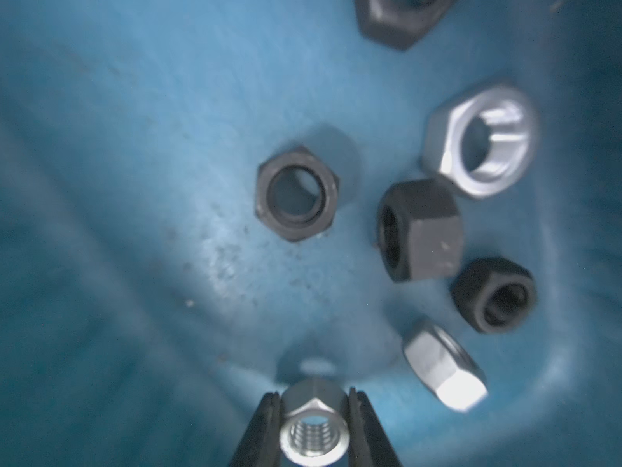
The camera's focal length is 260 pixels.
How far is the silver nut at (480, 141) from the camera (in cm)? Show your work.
Actual span: about 2.6 cm
Opposite edges: (465, 95), (497, 192)
Apparent span = sqrt((497 - 465)^2 + (192 - 95)^2) = 102 px
Distance from the camera = focal length * actual span / apparent span = 260 * 2.6 / 102 = 6.6 cm
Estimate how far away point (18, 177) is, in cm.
6.9
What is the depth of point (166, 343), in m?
0.095
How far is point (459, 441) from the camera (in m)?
0.121
